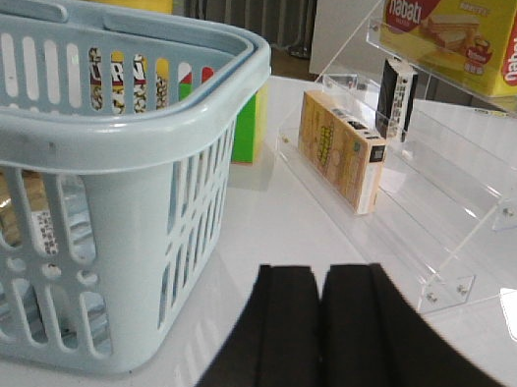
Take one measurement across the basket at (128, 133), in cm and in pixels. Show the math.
Actual size ≈ 26.7 cm
Edge pixels: (79, 371), (138, 10)
Size in pixels = √((138 − 79)² + (371 − 10)²) = 366 px
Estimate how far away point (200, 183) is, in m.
0.309
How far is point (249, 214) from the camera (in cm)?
49.4
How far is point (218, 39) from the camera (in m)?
0.383
